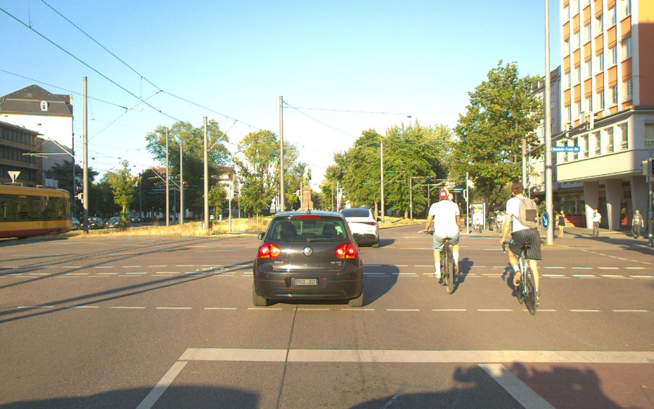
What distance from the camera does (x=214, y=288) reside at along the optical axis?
37.5 feet

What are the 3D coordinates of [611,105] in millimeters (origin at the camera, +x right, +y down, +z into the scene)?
(21290, -7077, 44987)

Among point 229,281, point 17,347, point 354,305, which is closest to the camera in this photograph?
point 17,347

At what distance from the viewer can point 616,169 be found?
142 ft

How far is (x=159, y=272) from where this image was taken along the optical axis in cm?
1434

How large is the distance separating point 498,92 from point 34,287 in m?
47.6

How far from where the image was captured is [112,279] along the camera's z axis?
13.1m

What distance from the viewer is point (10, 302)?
9824mm

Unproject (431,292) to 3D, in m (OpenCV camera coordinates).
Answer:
(1.93, 1.54, 11.05)

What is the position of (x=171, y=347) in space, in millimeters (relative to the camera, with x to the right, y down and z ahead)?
(-1693, 1484, 6602)

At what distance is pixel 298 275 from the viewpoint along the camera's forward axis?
8.69 meters

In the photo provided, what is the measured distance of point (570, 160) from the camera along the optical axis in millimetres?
51470

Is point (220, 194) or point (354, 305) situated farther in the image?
point (220, 194)

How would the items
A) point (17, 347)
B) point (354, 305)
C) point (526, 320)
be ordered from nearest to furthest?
point (17, 347), point (526, 320), point (354, 305)

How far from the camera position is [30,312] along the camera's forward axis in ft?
28.6

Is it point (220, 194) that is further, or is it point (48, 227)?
point (220, 194)

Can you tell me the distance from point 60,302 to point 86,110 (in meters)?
38.6

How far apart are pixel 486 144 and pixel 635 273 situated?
39224 millimetres

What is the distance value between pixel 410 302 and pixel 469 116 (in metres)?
53.7

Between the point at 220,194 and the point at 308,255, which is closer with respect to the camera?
the point at 308,255

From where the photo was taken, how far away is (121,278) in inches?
514

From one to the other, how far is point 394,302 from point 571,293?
137 inches

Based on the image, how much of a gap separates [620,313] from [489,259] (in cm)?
873
